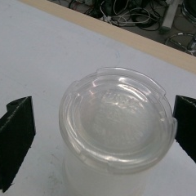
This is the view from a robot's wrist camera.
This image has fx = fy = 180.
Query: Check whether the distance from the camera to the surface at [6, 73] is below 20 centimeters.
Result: no
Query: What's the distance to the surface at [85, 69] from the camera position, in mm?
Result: Roughly 335 millimeters from the viewpoint.
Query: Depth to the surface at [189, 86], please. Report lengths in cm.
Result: About 32.4 centimeters from the camera.
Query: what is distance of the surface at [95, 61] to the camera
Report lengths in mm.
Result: About 350 millimeters from the camera.
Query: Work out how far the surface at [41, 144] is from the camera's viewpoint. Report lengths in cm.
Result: It's 25.0 centimeters away.
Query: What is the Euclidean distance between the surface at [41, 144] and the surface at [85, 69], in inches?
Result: They're about 6.2 inches apart.
